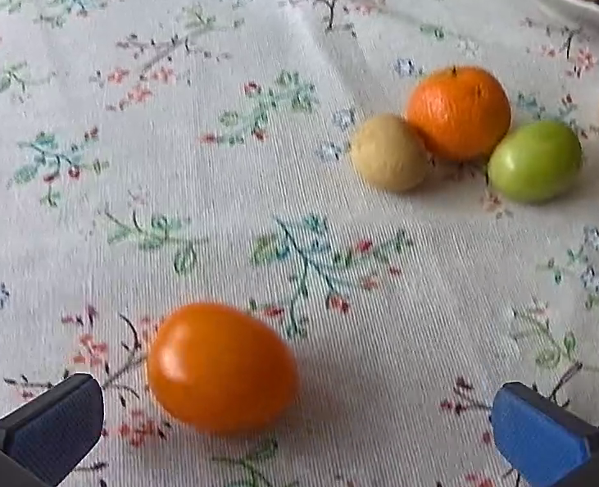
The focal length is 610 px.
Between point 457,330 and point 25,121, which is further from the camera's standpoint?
point 25,121

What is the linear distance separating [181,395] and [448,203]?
0.12 meters

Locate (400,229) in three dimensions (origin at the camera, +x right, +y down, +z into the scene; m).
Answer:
(0.033, -0.005, 0.197)

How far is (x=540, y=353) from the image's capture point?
0.554 ft

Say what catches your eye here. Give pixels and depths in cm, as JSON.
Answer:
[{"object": "smooth oval orange tomato", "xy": [223, 369], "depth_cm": 14.0}, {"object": "floral woven tablecloth", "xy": [170, 76], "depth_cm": 25.1}]

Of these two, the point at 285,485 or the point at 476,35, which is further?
the point at 476,35

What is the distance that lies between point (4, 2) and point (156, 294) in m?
0.24

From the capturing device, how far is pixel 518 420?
0.394 feet

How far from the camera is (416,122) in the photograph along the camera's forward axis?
0.675 ft

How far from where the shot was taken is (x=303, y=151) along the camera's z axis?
8.74 inches

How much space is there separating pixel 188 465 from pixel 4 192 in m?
0.13

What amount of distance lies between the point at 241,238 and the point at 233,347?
5.8 cm

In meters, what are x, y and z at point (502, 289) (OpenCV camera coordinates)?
(0.063, 0.014, 0.183)

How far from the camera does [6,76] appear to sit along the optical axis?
0.26 m

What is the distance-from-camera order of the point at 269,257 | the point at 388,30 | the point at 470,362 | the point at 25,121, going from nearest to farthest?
the point at 470,362
the point at 269,257
the point at 25,121
the point at 388,30

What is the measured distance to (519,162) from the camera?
0.635ft

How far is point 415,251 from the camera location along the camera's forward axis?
192mm

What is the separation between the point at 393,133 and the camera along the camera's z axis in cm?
19.6
